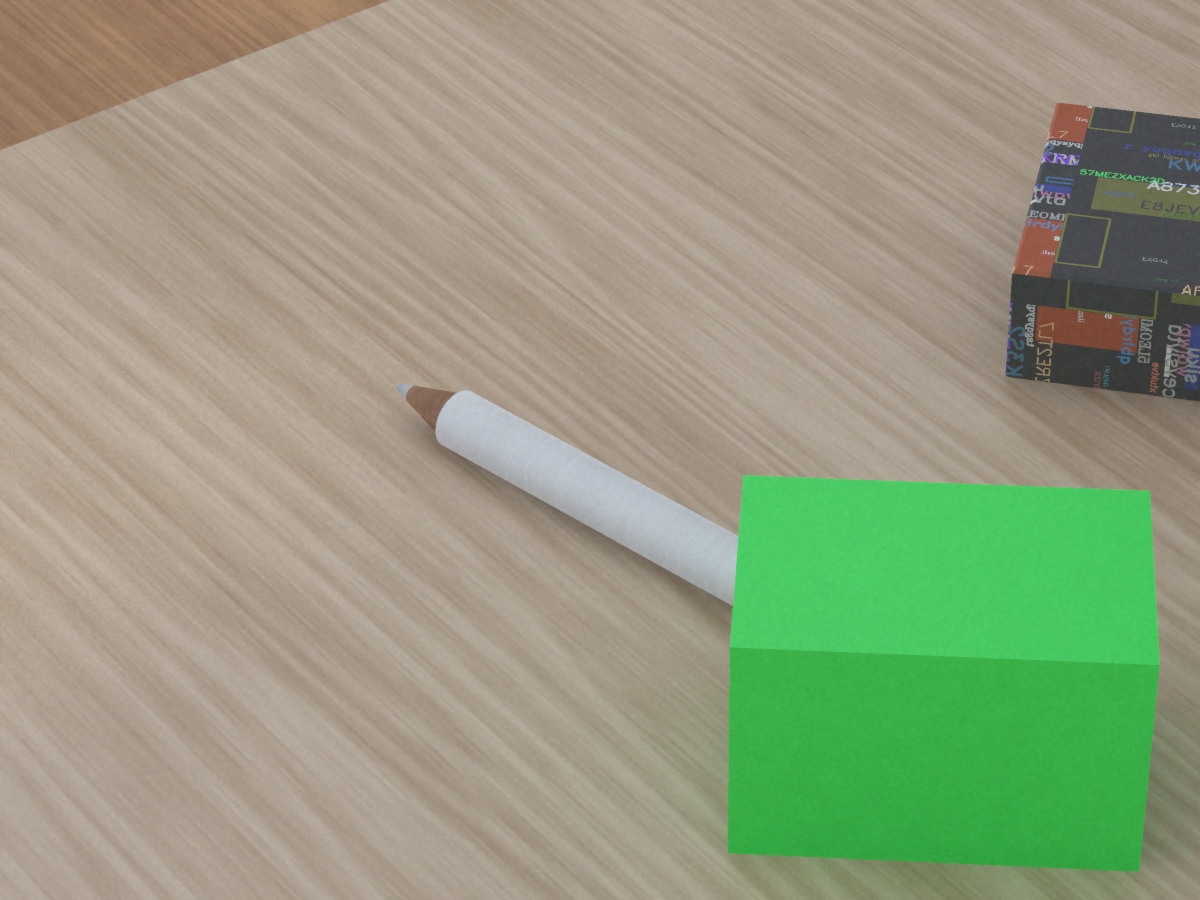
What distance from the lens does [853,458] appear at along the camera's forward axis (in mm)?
844

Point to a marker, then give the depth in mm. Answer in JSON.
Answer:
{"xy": [581, 487], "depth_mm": 819}

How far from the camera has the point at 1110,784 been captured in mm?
728

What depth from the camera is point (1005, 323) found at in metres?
0.883

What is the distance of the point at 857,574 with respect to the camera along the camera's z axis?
0.731m

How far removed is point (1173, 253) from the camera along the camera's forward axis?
0.853m

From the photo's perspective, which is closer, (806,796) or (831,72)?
(806,796)

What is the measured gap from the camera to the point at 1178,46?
97.7cm

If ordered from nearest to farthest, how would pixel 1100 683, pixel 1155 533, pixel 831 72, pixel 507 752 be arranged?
pixel 1100 683, pixel 507 752, pixel 1155 533, pixel 831 72

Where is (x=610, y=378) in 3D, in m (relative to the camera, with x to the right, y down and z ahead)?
(0.002, -0.016, 0.869)

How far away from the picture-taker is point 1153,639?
71.5 centimetres

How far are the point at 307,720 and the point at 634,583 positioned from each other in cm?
7.8

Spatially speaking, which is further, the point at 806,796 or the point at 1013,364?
the point at 1013,364

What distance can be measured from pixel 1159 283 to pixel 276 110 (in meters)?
0.236

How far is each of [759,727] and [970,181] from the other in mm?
241

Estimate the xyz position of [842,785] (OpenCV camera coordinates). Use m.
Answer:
(0.046, 0.063, 0.734)

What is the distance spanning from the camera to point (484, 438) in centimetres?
83.4

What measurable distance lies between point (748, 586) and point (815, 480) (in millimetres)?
35
